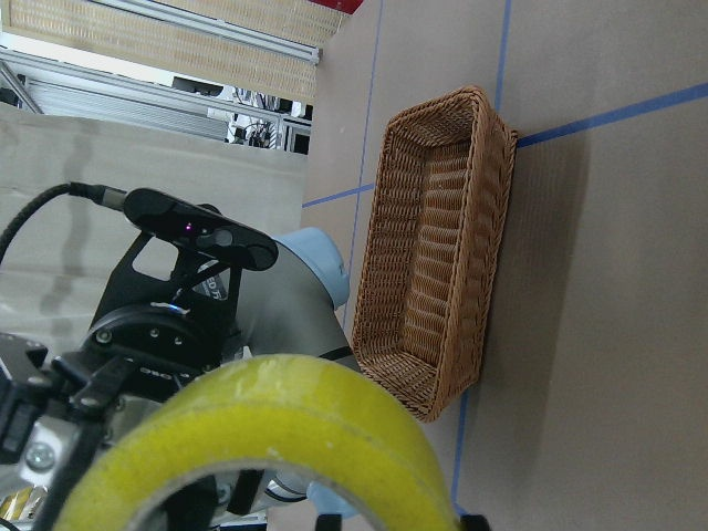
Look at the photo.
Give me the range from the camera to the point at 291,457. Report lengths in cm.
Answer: 12.5 centimetres
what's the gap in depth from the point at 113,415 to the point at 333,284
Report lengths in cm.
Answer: 24.0 centimetres
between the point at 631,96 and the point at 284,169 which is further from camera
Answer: the point at 284,169
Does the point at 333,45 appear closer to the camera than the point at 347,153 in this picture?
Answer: no
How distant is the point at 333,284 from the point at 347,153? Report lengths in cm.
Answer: 65.0 centimetres
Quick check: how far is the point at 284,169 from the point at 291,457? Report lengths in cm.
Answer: 173.2 centimetres
